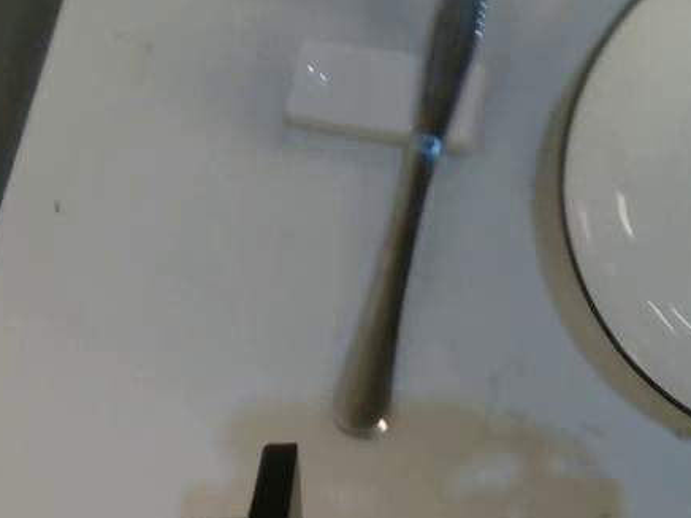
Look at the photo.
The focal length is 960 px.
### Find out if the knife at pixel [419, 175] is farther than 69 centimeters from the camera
No

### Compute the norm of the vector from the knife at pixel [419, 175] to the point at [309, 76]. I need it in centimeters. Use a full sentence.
The 3D distance between the knife at pixel [419, 175] and the point at [309, 76] comes to 5.8 centimeters.

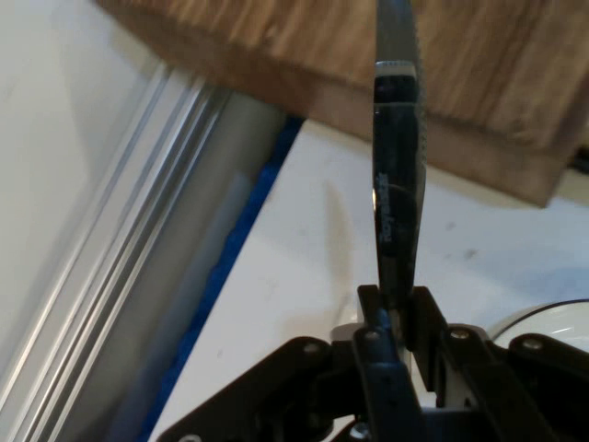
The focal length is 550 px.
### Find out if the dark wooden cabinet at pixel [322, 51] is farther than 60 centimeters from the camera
No

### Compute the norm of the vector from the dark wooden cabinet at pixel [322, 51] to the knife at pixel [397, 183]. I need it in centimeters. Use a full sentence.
The 3D distance between the dark wooden cabinet at pixel [322, 51] and the knife at pixel [397, 183] comes to 24.7 centimeters.

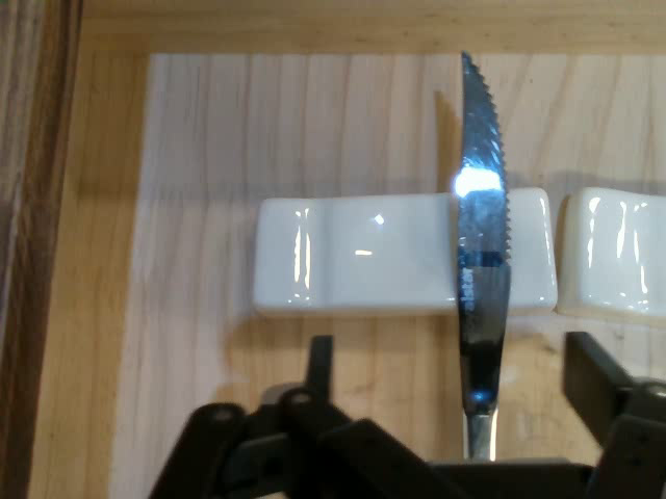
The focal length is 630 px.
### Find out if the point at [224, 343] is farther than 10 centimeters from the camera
Yes

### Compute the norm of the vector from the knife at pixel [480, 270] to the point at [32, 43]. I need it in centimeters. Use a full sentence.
The 3D distance between the knife at pixel [480, 270] and the point at [32, 43] comes to 15.0 centimeters.

